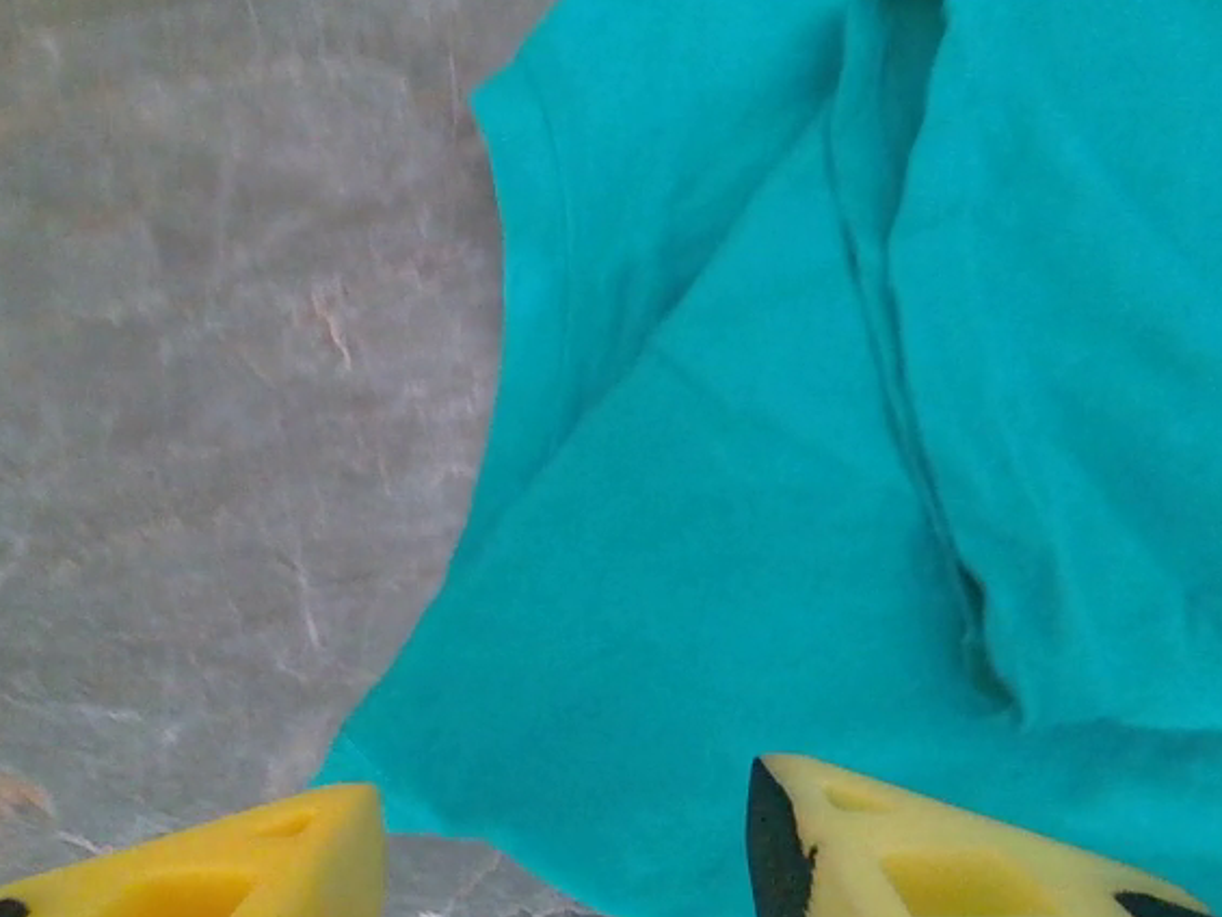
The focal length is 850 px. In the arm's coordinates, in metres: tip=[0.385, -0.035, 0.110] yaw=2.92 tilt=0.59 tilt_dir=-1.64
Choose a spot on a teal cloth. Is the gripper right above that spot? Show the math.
Teal cloth: at (868, 476)
Where the gripper would land: (609, 709)
Offset right in the image ≈ 0.055 m
Offset up in the image ≈ 0.047 m
Image right, in the arm's axes = (cos(yaw), sin(yaw)) = (cos(2.92), sin(2.92)) = (-0.976, 0.220)
Image up, in the arm's axes = (-sin(yaw), cos(yaw)) = (-0.220, -0.976)
Move = offset right · image right + offset up · image up = 0.055 · (-0.976, 0.220) + 0.047 · (-0.220, -0.976) = (-0.064, -0.034) m
Goal = tip + move = (0.385, -0.035) + (-0.064, -0.034) = (0.321, -0.069) m
Length of the move = √((-0.064)² + (-0.034)²) = 0.072 m
Lined up (within 0.02 m)? 0.072 ≥ 0.02, so no
